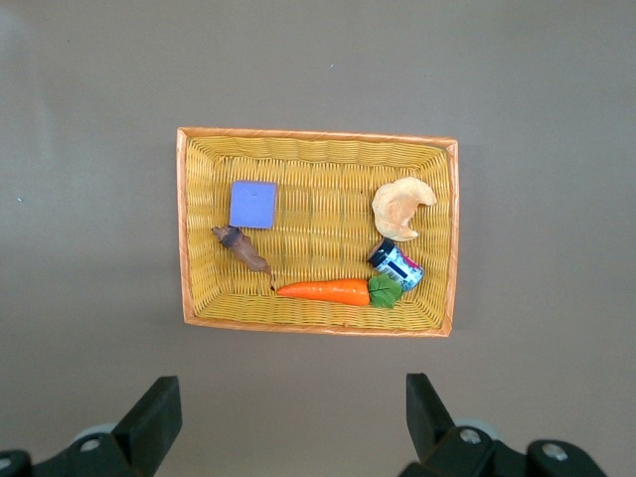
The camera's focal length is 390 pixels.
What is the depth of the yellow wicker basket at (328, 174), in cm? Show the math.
True size: about 39.2 cm
Edges: (179, 227), (457, 237)
Size in pixels = sqrt((457 - 179)^2 + (237 - 227)^2) = 278 px
Depth = focal length * true size / size in pixels = 390 * 39.2 / 278 = 55.0 cm
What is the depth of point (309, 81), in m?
0.584
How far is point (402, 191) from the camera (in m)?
0.547
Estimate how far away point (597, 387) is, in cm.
62.1
